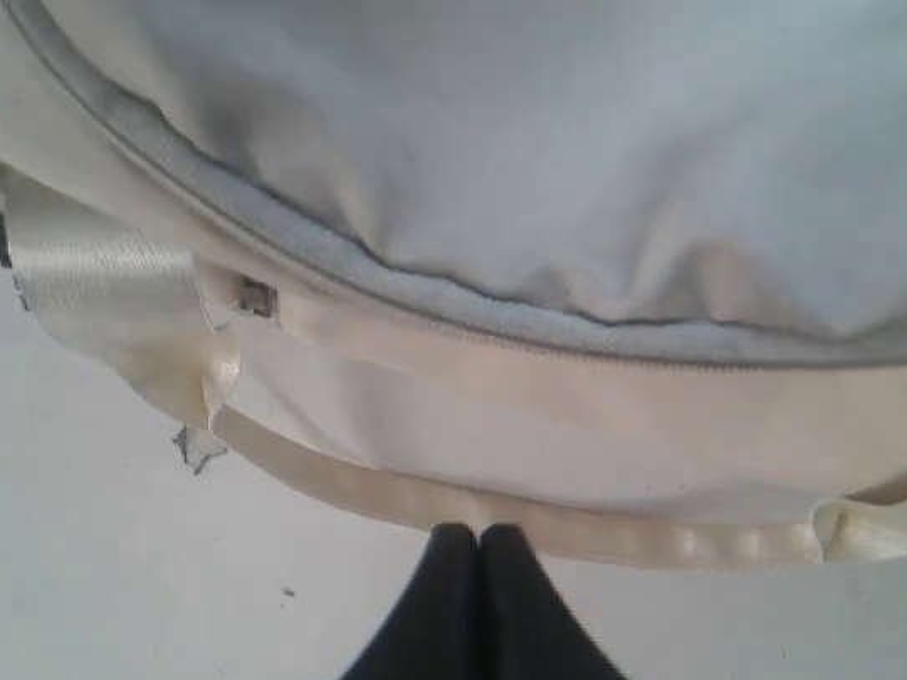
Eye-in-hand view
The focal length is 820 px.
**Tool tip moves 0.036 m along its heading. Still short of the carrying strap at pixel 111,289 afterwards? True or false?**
true

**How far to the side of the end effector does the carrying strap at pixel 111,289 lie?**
0.082 m to the left

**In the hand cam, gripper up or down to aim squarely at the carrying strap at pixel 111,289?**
up

